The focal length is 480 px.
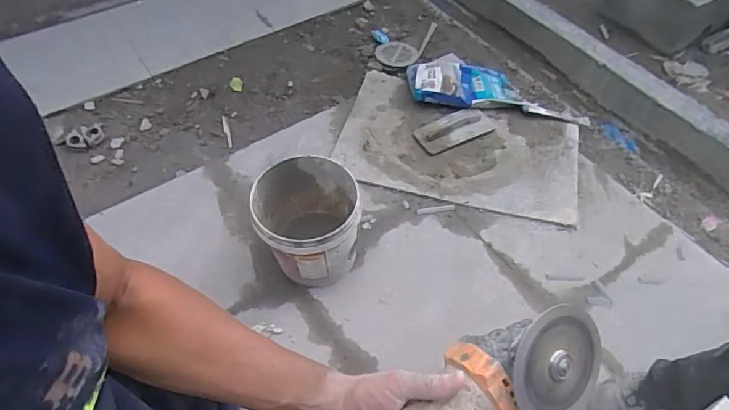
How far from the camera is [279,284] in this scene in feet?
4.962

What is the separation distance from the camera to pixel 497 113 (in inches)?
69.89

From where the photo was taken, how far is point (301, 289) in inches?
58.24

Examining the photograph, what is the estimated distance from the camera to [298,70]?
6.858 ft

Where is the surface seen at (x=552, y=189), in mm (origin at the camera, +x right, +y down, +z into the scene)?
(637, -53, 1603)

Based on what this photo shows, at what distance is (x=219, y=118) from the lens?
196.6 centimetres

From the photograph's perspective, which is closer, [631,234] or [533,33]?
[631,234]

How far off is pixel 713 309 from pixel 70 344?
63.02 inches

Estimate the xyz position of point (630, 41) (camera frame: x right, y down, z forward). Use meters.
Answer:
(1.213, -0.750, 2.157)

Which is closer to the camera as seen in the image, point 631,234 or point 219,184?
point 631,234

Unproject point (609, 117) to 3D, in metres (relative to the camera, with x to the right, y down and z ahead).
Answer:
(1.031, -0.370, 1.992)

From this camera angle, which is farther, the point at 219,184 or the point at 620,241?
the point at 219,184

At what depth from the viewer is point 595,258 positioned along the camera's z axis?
1.484m

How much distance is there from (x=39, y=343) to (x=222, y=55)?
212.1 centimetres

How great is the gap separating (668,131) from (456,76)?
0.847 metres

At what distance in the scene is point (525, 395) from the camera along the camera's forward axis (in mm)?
413

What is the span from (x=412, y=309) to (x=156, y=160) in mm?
1138

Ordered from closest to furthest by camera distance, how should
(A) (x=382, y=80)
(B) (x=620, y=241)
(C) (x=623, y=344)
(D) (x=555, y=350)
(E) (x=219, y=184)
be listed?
1. (D) (x=555, y=350)
2. (C) (x=623, y=344)
3. (B) (x=620, y=241)
4. (E) (x=219, y=184)
5. (A) (x=382, y=80)

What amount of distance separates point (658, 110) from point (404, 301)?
123.3cm

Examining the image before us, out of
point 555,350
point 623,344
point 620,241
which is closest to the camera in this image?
point 555,350

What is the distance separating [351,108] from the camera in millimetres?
1897

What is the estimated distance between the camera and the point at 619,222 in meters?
1.554

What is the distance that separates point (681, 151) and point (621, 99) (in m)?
0.307
